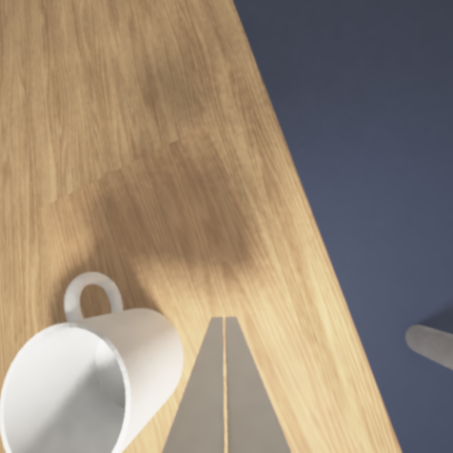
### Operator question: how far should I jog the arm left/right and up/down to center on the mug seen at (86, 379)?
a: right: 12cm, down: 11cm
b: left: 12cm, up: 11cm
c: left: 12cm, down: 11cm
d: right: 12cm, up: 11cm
c

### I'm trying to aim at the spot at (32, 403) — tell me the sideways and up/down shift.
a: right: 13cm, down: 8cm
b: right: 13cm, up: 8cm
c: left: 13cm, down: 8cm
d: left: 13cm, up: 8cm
c

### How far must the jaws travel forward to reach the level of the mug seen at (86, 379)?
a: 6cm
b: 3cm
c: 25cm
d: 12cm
a

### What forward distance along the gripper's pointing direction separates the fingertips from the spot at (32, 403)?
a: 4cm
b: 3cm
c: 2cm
c

